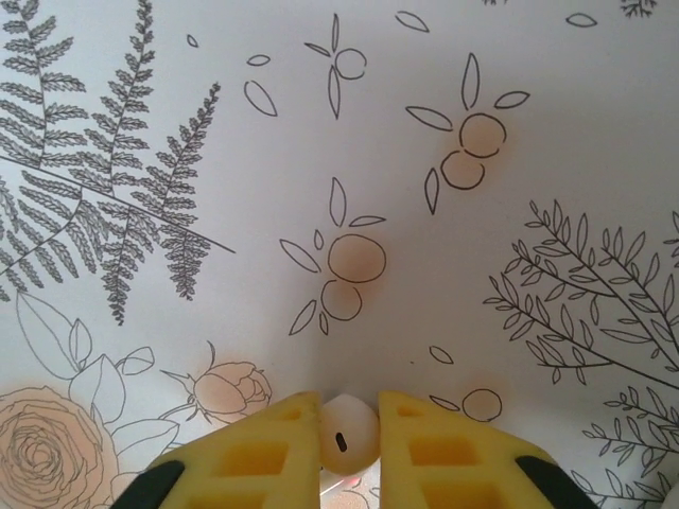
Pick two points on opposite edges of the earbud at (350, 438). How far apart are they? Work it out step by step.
Physical size ~ 1.6 cm
Edges: (350, 396), (350, 474)
Size in pixels = 474 - 396 = 78 px
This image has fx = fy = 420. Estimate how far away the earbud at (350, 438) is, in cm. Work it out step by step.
Depth = focal length * physical size / size in pixels = 420 * 1.6 / 78 = 8.6 cm
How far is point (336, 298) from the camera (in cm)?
9.4
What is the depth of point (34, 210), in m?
0.101
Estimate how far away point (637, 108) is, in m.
0.082
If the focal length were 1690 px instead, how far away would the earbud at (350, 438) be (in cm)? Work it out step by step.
Depth = focal length * physical size / size in pixels = 1690 * 1.6 / 78 = 34.7 cm
